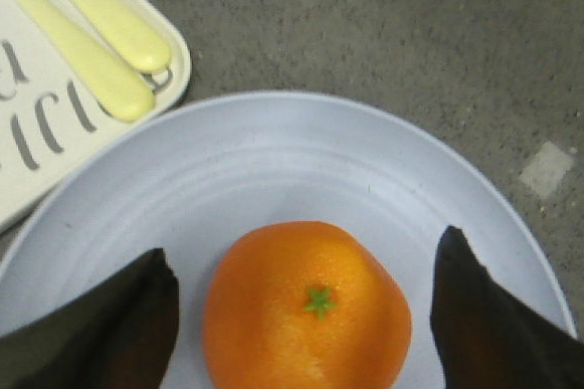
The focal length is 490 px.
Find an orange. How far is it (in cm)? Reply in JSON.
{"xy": [307, 328], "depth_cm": 15.5}
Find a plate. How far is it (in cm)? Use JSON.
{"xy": [297, 151], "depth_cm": 23.4}
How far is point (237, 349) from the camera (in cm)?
15.7
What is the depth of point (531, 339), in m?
0.080
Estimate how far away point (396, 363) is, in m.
0.171
